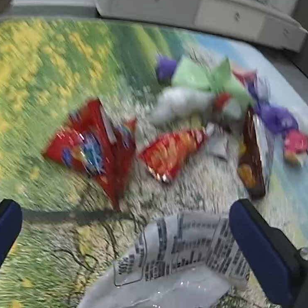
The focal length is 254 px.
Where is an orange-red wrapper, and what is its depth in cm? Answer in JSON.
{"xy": [171, 153], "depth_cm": 22.5}
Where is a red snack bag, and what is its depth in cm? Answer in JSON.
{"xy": [91, 146], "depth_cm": 20.1}
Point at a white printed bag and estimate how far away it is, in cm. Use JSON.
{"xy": [171, 274], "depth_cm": 13.3}
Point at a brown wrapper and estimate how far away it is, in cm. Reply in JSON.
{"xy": [253, 154], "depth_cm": 23.0}
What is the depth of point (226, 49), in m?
0.484
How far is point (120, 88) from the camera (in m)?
0.312
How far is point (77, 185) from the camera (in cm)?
20.3
